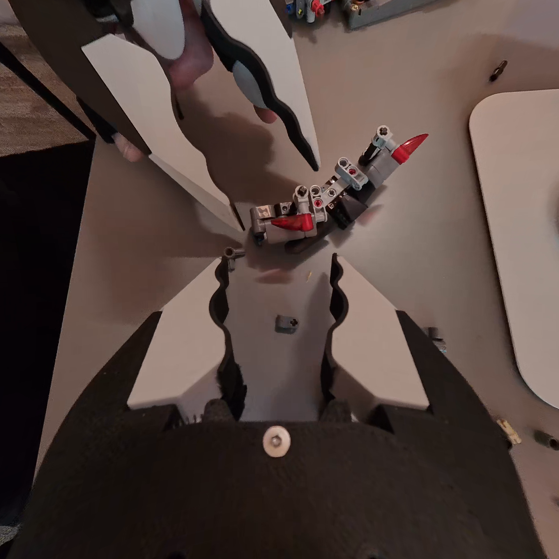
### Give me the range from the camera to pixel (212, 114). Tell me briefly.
The camera is separated from pixel (212, 114) by 197mm.

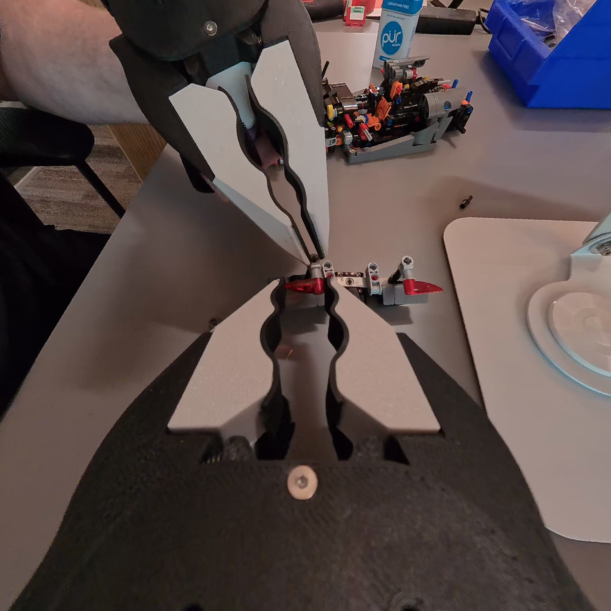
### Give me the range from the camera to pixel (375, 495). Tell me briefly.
The camera is separated from pixel (375, 495) by 48mm.

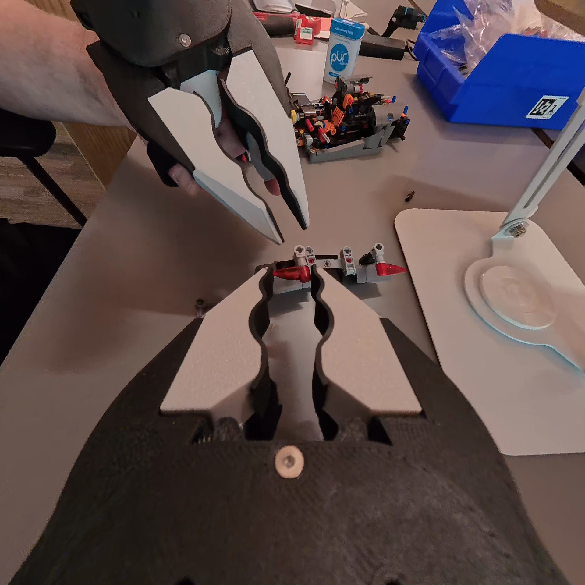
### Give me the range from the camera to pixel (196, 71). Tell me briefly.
The camera is separated from pixel (196, 71) by 144mm.

